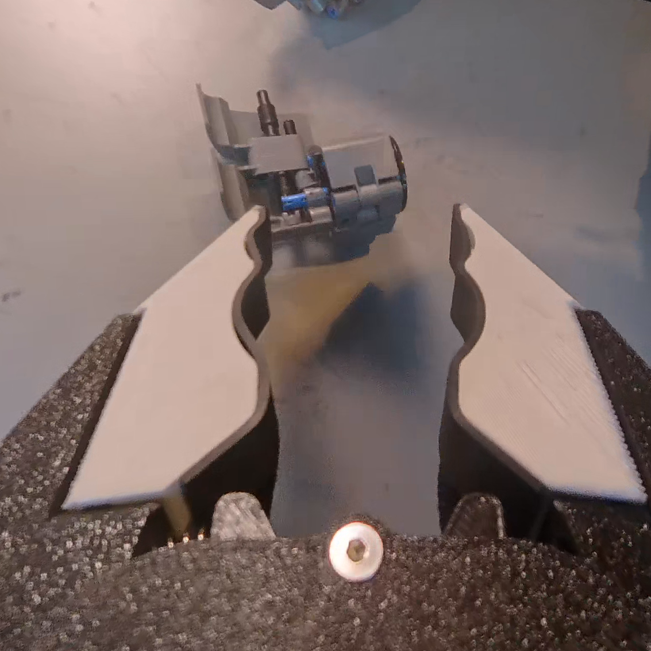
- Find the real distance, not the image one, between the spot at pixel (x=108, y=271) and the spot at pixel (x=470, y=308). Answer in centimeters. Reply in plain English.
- The spot at pixel (x=470, y=308) lies at a distance from the spot at pixel (x=108, y=271) of about 13.1 centimeters.
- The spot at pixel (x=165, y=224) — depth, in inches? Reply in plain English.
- The spot at pixel (x=165, y=224) has a depth from the camera of 7.0 inches.
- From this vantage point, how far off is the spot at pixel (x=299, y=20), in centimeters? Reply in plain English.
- The camera is separated from the spot at pixel (x=299, y=20) by 21.1 centimeters.
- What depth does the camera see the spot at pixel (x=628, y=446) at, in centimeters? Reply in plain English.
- From where the picture was taken, the spot at pixel (x=628, y=446) is about 6.7 centimeters away.
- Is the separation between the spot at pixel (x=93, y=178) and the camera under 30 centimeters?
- yes
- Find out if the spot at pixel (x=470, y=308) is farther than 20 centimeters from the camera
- no
